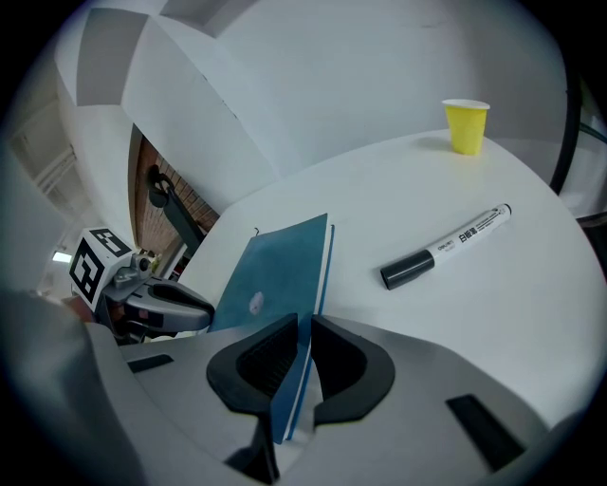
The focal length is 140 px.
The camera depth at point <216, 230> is 43.0 centimeters.
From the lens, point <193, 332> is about 17.4 centimeters away.
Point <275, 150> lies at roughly 34.9 centimeters from the camera.
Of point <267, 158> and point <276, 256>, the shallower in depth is point <276, 256>.
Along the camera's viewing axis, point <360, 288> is 11.4 centimeters out.
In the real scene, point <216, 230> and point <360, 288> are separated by 47.0 centimeters, point to point.
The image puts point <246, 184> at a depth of 45.0 centimeters.
